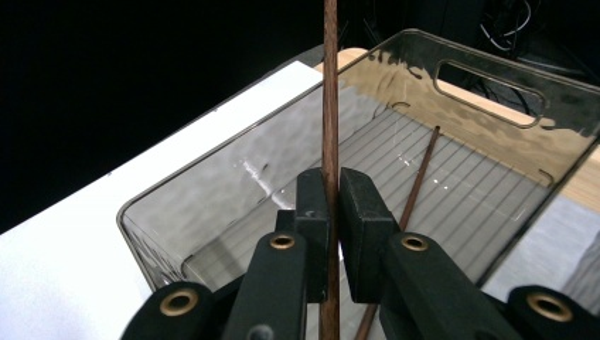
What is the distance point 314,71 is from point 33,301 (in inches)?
13.22

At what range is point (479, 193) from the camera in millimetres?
232

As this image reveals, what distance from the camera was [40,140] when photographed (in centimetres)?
44.2

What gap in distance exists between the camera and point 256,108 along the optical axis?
0.34 metres

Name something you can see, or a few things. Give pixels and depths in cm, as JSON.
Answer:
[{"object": "thin brown chopstick", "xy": [329, 85], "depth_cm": 11.3}]

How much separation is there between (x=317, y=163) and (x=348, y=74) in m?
0.08

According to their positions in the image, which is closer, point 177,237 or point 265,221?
point 177,237

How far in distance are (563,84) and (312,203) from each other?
21.0cm

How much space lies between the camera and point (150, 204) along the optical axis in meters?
0.18

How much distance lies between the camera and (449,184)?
24.1 cm

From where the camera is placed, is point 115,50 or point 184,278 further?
point 115,50

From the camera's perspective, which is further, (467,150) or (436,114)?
(436,114)

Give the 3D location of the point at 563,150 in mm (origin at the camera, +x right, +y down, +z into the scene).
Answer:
(184, -13, 212)

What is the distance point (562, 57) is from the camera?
125.3 cm

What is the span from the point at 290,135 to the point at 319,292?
0.17 m

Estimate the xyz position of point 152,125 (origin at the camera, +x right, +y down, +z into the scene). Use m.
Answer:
(-0.269, -0.081, 0.559)

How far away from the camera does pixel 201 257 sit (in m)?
0.23

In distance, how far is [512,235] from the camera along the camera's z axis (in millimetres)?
207
